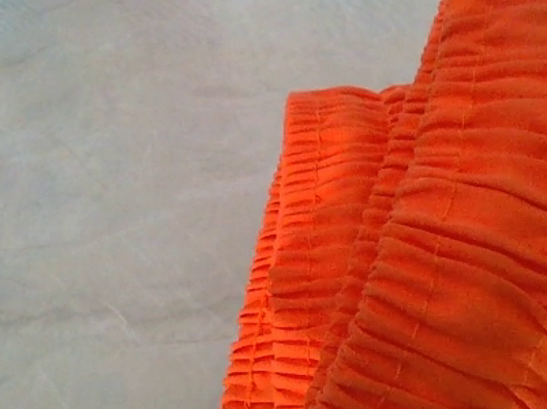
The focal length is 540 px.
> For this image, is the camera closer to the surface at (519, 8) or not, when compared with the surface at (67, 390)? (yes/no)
Yes
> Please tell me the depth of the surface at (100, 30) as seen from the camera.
16.1 inches
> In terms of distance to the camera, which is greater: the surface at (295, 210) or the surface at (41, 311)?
The surface at (41, 311)
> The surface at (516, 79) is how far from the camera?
3.6 inches
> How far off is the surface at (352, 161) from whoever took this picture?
4.9 inches
